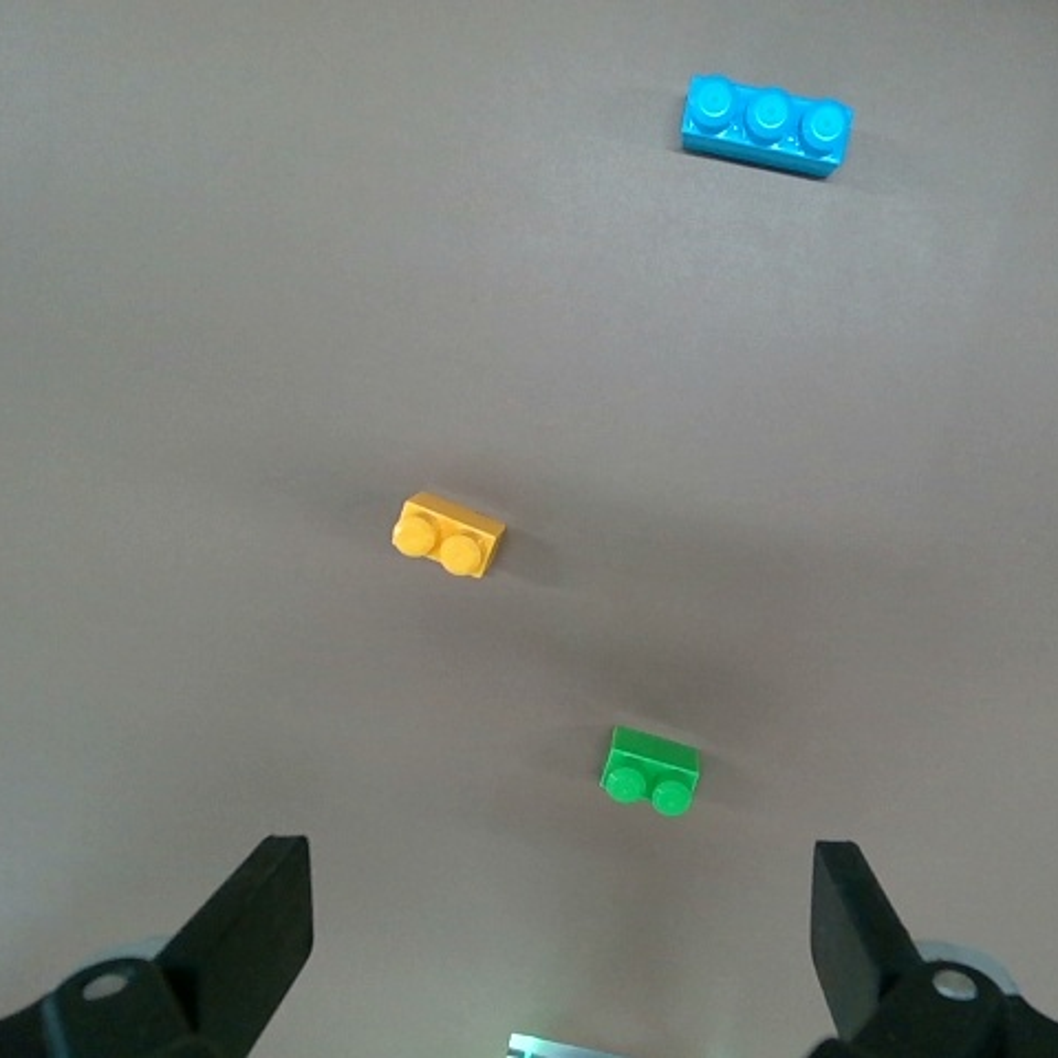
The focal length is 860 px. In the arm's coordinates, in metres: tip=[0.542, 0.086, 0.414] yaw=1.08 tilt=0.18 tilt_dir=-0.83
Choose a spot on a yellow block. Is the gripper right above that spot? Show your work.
Yellow block: at (450, 536)
Where the gripper would land: (640, 470)
Error right in the picture ≈ -0.119 m
Error up in the picture ≈ -0.031 m
Picture right, in the arm's axes = (cos(yaw), sin(yaw)) = (cos(1.08), sin(1.08)) = (0.471, 0.882)
Picture up, in the arm's axes = (-sin(yaw), cos(yaw)) = (-0.882, 0.471)
Move = error right × picture right + error up × picture up = -0.119 × (0.471, 0.882) + (-0.031) × (-0.882, 0.471) = (-0.029, -0.120) m
Target = tip + move = (0.542, 0.086) + (-0.029, -0.120) = (0.513, -0.034) m
Length of the move = √((-0.029)² + (-0.120)²) = 0.123 m
Lined up (within 0.02 m)? 0.123 ≥ 0.02, so no
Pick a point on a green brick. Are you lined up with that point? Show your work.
Green brick: at (651, 772)
Where the gripper would land: (640, 470)
Error right in the picture ≈ 0.005 m
Error up in the picture ≈ -0.198 m
Picture right, in the arm's axes = (cos(yaw), sin(yaw)) = (cos(1.08), sin(1.08)) = (0.471, 0.882)
Picture up, in the arm's axes = (-sin(yaw), cos(yaw)) = (-0.882, 0.471)
Move = error right × picture right + error up × picture up = 0.005 × (0.471, 0.882) + (-0.198) × (-0.882, 0.471) = (0.177, -0.089) m
Target = tip + move = (0.542, 0.086) + (0.177, -0.089) = (0.719, -0.003) m
Length of the move = √(0.177² + (-0.089)²) = 0.198 m
Lined up (within 0.02 m)? 0.198 ≥ 0.02, so no
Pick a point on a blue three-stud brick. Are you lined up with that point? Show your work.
Blue three-stud brick: at (768, 124)
Where the gripper would land: (640, 470)
Error right in the picture ≈ 0.076 m
Error up in the picture ≈ 0.203 m
Picture right, in the arm's axes = (cos(yaw), sin(yaw)) = (cos(1.08), sin(1.08)) = (0.471, 0.882)
Picture up, in the arm's axes = (-sin(yaw), cos(yaw)) = (-0.882, 0.471)
Move = error right × picture right + error up × picture up = 0.076 × (0.471, 0.882) + 0.203 × (-0.882, 0.471) = (-0.143, 0.163) m
Target = tip + move = (0.542, 0.086) + (-0.143, 0.163) = (0.399, 0.249) m
Length of the move = √((-0.143)² + 0.163²) = 0.217 m
Lined up (within 0.02 m)? 0.217 ≥ 0.02, so no
